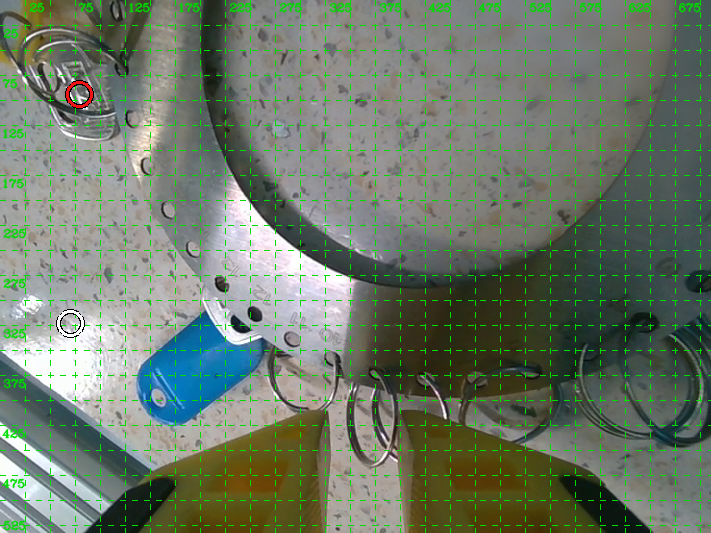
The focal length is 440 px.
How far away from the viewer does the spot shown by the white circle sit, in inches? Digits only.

5.8

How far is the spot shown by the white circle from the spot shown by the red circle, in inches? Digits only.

3.0

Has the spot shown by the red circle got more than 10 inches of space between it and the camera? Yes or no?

no

